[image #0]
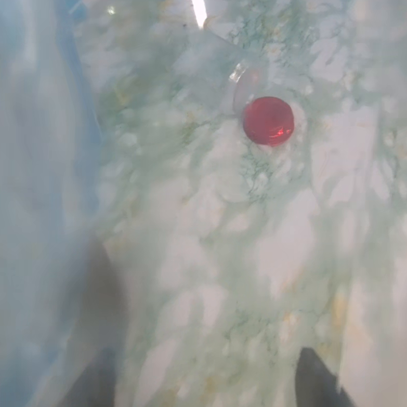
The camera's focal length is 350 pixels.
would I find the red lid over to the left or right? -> right
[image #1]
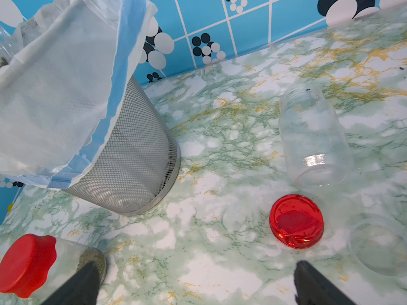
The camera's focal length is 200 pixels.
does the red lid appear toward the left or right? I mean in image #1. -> left
